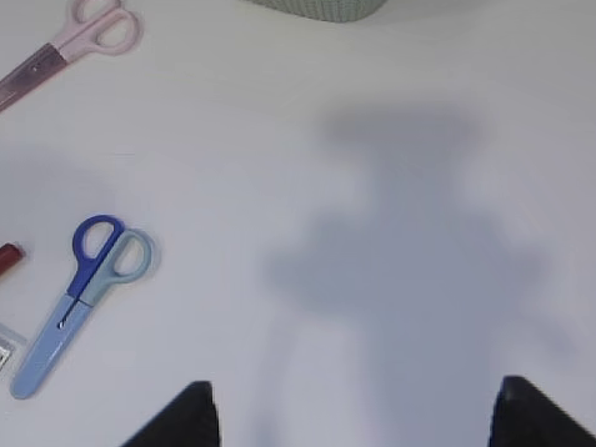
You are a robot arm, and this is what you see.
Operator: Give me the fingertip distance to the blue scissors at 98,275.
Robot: 30.6 cm
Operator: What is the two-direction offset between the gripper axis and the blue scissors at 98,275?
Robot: left: 15.2 cm and down: 8.9 cm
